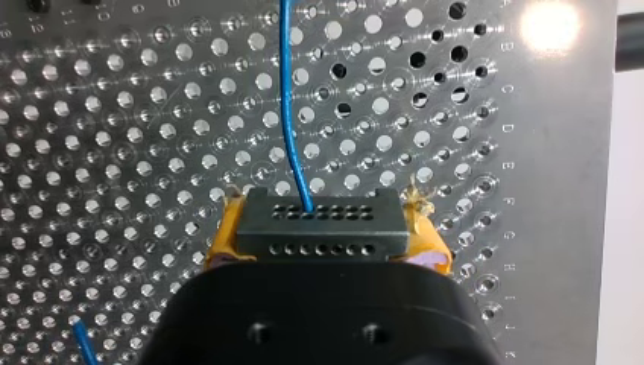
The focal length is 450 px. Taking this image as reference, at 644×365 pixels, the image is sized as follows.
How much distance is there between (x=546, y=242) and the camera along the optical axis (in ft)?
0.83

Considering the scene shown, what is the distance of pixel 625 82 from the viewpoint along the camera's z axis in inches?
9.83

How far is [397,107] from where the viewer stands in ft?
0.78

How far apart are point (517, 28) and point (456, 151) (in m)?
0.07

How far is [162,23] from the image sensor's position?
9.41 inches

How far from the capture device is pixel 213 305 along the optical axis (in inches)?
3.07

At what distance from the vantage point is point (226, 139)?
0.836 feet

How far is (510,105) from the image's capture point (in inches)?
9.07

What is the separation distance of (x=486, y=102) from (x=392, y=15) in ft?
0.21

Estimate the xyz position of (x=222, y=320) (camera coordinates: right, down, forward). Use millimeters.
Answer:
(-16, 22, 75)

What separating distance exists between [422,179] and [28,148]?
23.2 cm

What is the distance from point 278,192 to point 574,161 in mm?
158

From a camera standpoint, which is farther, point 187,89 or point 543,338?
point 543,338

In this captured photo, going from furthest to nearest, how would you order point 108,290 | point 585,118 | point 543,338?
1. point 108,290
2. point 543,338
3. point 585,118

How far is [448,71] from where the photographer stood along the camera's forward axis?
228 millimetres

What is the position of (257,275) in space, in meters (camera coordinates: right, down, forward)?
(-0.012, 0.016, 0.085)

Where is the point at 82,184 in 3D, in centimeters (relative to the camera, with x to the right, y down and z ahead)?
(-14.3, -0.2, 27.4)

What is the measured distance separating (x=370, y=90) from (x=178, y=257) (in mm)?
155

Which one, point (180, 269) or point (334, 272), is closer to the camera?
point (334, 272)

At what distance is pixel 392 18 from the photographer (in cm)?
22.4

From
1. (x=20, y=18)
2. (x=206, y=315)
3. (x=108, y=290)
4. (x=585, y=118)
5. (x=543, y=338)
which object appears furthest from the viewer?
(x=108, y=290)

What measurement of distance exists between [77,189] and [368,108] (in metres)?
0.18
